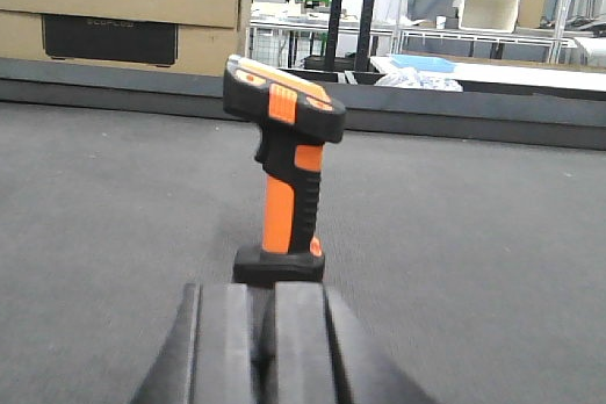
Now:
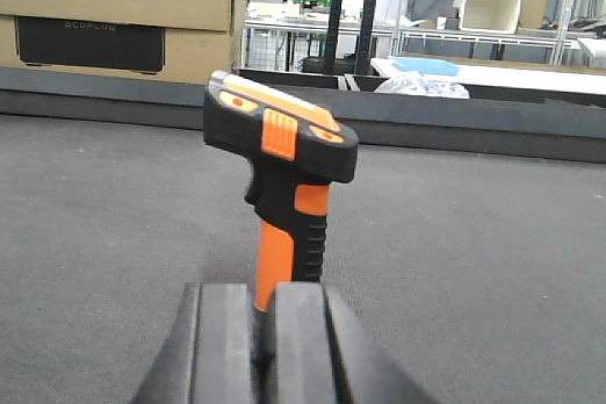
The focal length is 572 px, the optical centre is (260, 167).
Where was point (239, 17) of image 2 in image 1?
[245, 16]
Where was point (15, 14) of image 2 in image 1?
[42, 12]
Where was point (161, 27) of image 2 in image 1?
[175, 24]
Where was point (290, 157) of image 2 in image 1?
[291, 122]
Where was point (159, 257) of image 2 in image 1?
[180, 217]
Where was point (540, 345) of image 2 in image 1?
[497, 283]
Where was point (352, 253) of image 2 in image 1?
[344, 216]
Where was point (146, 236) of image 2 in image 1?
[168, 201]
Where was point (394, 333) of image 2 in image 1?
[376, 273]
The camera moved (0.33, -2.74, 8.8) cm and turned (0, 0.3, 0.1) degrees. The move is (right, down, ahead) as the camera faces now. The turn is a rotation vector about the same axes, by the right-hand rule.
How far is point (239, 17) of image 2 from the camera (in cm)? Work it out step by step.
In image 1: (245, 16)
Lens distortion: small
With the camera's turn undone = (245, 16) rotated by (0, -0.3, -0.1) degrees = (242, 16)
Shift in x = 242 - 239 = 3 px, too small to triangulate
Estimated depth ~ 100.5 cm
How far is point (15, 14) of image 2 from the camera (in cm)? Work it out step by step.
In image 1: (42, 12)
Lens distortion: small
With the camera's turn undone = (42, 12) rotated by (0, -0.3, -0.1) degrees = (38, 12)
Shift in x = 38 - 15 = 23 px
Pixels from centre = 38 - 260 = -222 px
Depth = (focal length * move right - pixels from centre * move ahead) / shift = (572 * 0.33 - (-222) * 8.8) / 23 = (188.76 - (-1953.6)) / 23 = 2142.36 / 23 = 93.1 cm
